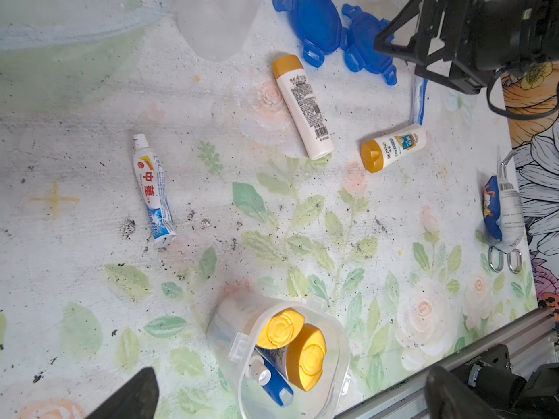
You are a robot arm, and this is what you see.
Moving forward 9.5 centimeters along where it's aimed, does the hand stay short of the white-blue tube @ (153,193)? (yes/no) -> Yes.
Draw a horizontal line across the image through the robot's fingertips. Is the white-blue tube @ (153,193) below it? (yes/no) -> No.
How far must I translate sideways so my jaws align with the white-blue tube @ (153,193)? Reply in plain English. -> The horizontal offset in the image from the tool tip to the white-blue tube @ (153,193) is 13.1 centimeters left.
